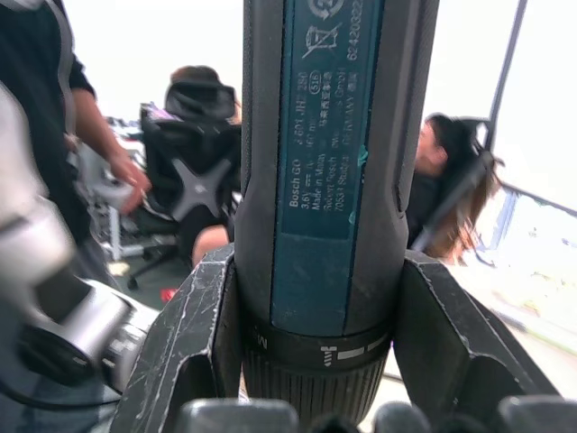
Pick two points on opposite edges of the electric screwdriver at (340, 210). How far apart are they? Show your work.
Physical size ≈ 3.2 cm
Endpoints: (240, 206), (403, 213)
Apparent size = √((403 - 240)² + (213 - 206)²) = 163 px
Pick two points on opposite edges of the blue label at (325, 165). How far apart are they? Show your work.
Physical size ≈ 1.4 cm
Endpoints: (280, 161), (362, 169)
Apparent size = √((362 - 280)² + (169 - 161)²) = 82 px
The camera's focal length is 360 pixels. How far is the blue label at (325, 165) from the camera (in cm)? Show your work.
Distance from the camera = focal length × physical size / apparent size = 360 × 1.4 / 82 = 6.1 cm
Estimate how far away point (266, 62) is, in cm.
6.1
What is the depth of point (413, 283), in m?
0.074
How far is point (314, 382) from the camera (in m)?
0.077
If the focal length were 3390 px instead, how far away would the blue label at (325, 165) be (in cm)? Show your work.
Distance from the camera = focal length × physical size / apparent size = 3390 × 1.4 / 82 = 57.9 cm
